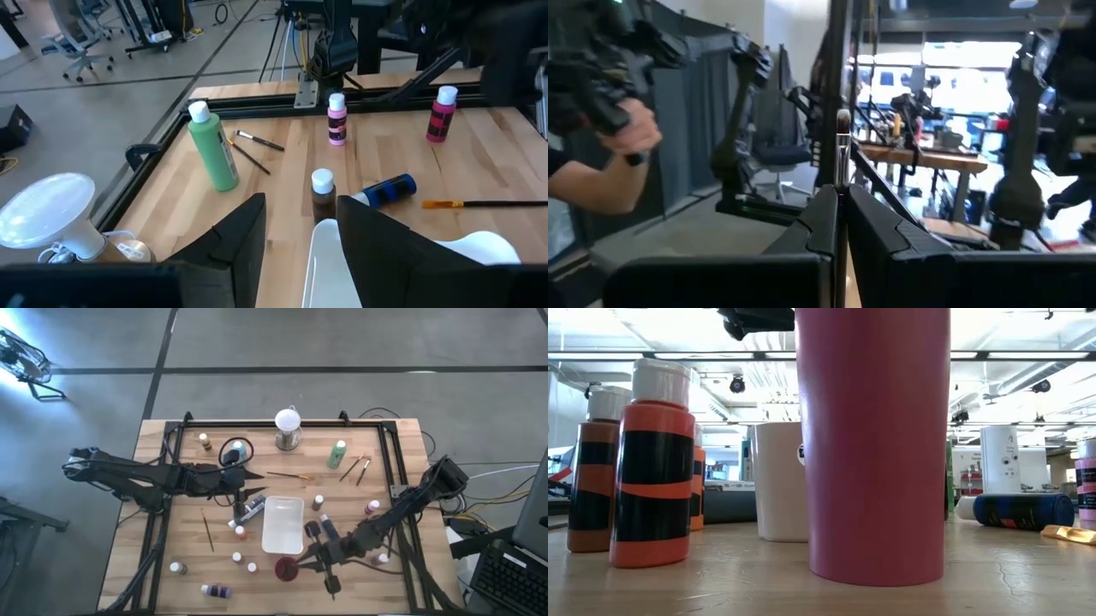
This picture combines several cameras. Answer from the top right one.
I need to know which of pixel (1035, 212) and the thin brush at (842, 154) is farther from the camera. pixel (1035, 212)
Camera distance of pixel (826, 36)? 53.2 cm
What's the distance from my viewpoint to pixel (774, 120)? 283.8 cm
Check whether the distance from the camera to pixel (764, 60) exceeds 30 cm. yes
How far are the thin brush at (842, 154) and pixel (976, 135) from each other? 435.1 cm
